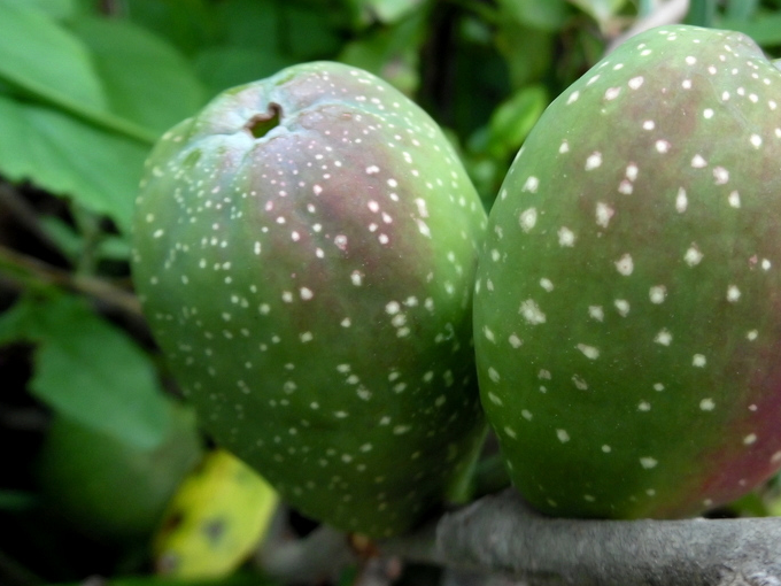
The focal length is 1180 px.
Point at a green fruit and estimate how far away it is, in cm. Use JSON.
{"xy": [677, 276], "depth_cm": 10.8}
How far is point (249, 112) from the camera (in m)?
0.131
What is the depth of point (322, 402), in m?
0.124
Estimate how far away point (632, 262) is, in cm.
10.8
